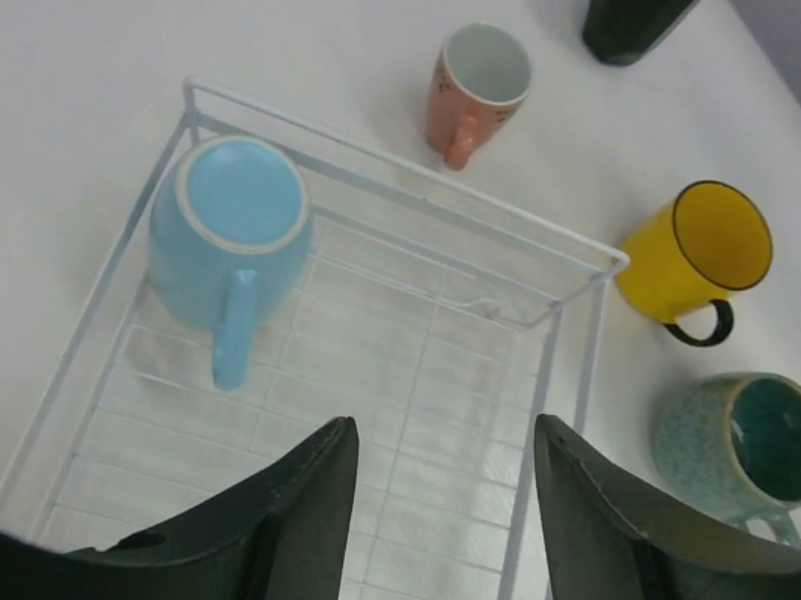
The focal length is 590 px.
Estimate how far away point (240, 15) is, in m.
0.458
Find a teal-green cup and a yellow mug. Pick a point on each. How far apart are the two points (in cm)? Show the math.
Teal-green cup: at (735, 475), depth: about 38.1 cm
Yellow mug: at (700, 250), depth: about 49.0 cm
Offset in the image plane: about 16.9 cm
Depth offset = 49.0 - 38.1 = 10.9 cm
Total distance = sqrt(offset in the image plane^2 + depth offset^2) = sqrt(16.9^2 + 10.9^2) = 20.1 cm
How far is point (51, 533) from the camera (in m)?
0.335
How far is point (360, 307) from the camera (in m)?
0.424
